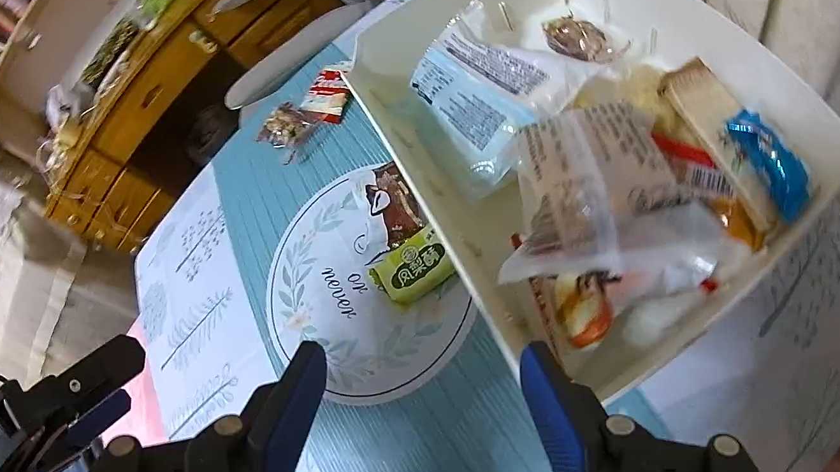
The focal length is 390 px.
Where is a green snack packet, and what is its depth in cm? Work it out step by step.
Pixel: (412, 276)
Edges: (396, 247), (428, 293)
Size in the image = √((428 − 396)² + (293 − 247)²) = 56 px
Real size ≈ 4.1 cm
Distance = focal length × real size ÷ size in the image = 390 × 4.1 ÷ 56 = 28.6 cm
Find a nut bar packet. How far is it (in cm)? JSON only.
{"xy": [288, 127], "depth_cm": 38.2}
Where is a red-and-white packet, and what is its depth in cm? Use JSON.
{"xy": [329, 98], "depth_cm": 38.9}
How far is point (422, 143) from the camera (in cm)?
29.7
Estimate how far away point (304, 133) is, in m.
0.387
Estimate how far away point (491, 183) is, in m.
0.249
